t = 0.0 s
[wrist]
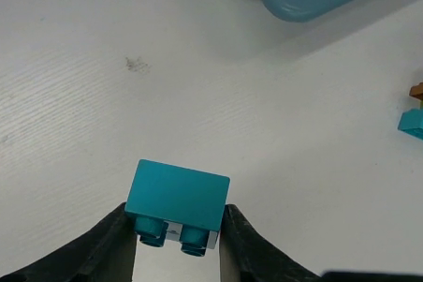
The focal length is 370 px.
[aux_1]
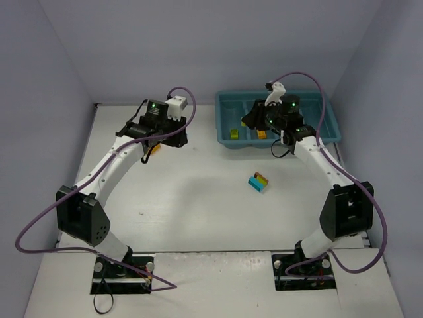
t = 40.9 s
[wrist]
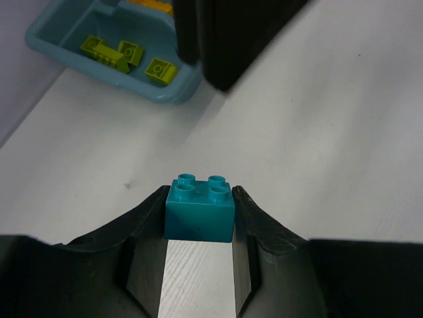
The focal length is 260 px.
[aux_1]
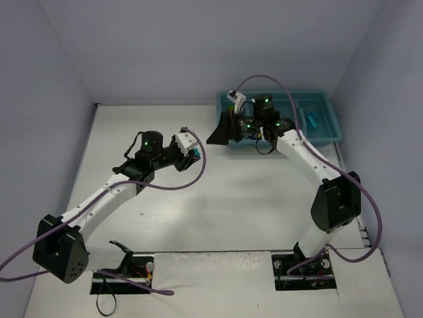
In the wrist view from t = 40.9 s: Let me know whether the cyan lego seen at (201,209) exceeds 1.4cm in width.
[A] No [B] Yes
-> [B] Yes
